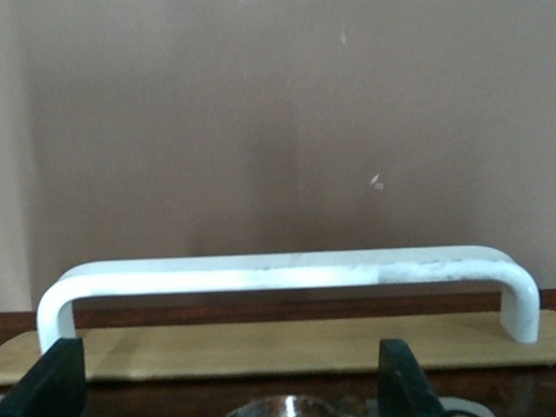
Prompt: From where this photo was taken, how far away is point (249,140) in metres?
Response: Maybe 0.305 m.

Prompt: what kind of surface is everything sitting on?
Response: it's a dark reddish-brown surface that looks like wood.

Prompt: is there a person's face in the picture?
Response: no, there isn't

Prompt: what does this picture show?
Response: a white handle-shaped bar stands over a flat tan piece on a dark reddish-brown surface, with a plain brownish backdrop behind it and dark gripper fingers at the bottom.

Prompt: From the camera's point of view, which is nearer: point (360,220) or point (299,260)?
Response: Going with point (299,260).

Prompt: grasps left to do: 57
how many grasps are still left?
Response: there are 57 grasps left to do.

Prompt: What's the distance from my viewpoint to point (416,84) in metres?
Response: Estimated at 0.295 m.

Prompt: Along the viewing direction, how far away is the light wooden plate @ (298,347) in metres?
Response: 0.188 m, roughly.

